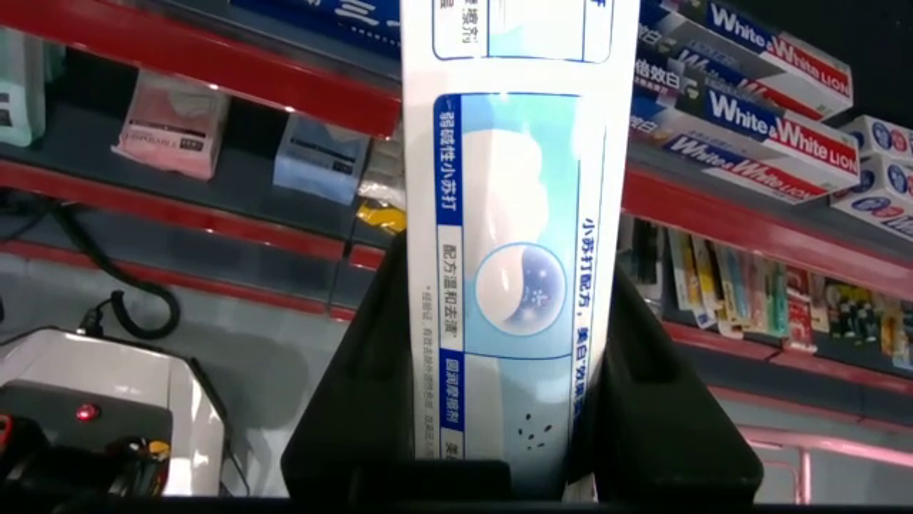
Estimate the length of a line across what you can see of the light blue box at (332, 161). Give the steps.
Physical size ≈ 11.6 cm
Opposite edges: (280, 147), (362, 170)
Size in the image = √((362 − 280)² + (170 − 147)²) = 85 px
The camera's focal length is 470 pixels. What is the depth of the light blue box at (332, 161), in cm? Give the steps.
Depth = focal length × physical size ÷ size in the image = 470 × 11.6 ÷ 85 = 64.1 cm
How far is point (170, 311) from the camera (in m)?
1.048
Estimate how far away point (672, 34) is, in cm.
35.8
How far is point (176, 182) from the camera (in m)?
0.656
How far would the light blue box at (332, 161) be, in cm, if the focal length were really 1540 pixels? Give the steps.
Depth = focal length × physical size ÷ size in the image = 1540 × 11.6 ÷ 85 = 210.2 cm
